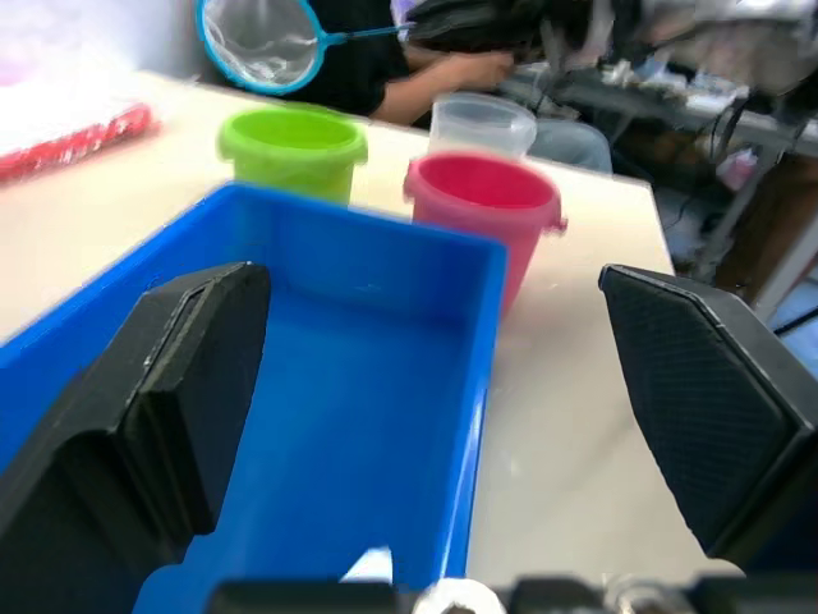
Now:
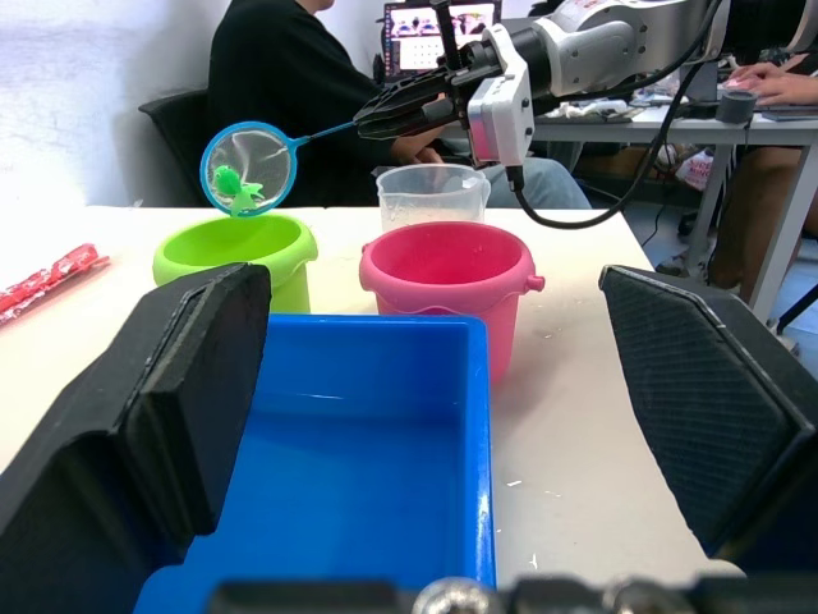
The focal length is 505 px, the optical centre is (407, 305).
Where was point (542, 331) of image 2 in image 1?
[552, 280]
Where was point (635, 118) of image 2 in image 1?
[690, 103]
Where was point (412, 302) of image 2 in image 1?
[446, 218]
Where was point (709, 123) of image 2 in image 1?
[762, 121]
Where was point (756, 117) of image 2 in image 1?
[810, 125]
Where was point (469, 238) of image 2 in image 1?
[507, 175]
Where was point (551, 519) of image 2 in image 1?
[523, 422]
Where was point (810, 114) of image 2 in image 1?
out of view
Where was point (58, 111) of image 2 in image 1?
out of view
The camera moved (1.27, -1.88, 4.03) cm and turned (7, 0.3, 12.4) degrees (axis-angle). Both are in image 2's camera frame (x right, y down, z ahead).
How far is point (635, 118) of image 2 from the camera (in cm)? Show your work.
Match in image 1: (690, 103)
Lens distortion: small
Corrected for the turn = (690, 103) rotated by (-7, -0.3, -12.4) degrees = (633, 119)
Disparity in x = 633 - 635 = -2 px, too small to triangulate
Estimated depth ≈ 103.0 cm
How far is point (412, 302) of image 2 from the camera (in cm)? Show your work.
Match in image 1: (446, 218)
Lens distortion: small
Corrected for the turn = (446, 218) rotated by (-7, -0.3, -12.4) degrees = (430, 274)
Disparity in y = 274 - 302 = -28 px
Pixels from centre = 274 - 305 = -31 px
Depth = (focal length · move down - pixels from centre · move ahead) / disparity = (505 · (-1.88) - (-31) · 4.03) / (-28) = (-949.4 - (-124.93)) / (-28) = -824.47 / (-28) = 29.4 cm
